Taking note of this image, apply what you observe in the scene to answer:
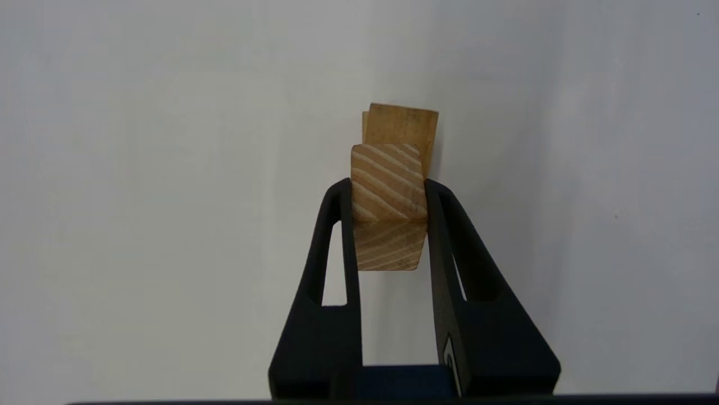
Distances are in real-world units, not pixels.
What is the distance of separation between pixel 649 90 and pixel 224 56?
0.722ft

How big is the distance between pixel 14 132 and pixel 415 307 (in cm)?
26.3

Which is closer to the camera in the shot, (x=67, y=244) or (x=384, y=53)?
(x=384, y=53)

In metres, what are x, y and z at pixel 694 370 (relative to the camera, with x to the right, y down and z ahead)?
(0.181, 0.090, 0.198)

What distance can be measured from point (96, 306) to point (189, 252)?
0.078 meters

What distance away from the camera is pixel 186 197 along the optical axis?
213 millimetres

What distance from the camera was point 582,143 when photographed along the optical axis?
185mm

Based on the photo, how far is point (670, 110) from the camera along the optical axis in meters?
0.178

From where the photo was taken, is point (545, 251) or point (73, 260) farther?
point (73, 260)

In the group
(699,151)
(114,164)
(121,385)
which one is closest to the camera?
(699,151)

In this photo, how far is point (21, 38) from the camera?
20.8 centimetres

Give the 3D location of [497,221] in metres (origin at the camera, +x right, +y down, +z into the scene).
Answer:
(0.072, 0.007, 0.196)

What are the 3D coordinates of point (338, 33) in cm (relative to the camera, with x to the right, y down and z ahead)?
(-1.4, -9.1, 18.9)

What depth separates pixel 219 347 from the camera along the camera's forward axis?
227 millimetres

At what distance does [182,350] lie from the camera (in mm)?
231

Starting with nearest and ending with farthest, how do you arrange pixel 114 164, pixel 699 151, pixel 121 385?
pixel 699 151 → pixel 114 164 → pixel 121 385

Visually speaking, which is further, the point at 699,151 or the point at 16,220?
the point at 16,220

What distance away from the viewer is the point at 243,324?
0.223 metres

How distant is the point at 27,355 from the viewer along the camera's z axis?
0.803ft

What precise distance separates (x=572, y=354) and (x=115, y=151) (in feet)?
0.951

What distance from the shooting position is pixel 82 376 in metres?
0.243

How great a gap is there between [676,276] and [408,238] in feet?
0.550

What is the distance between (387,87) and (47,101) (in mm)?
202
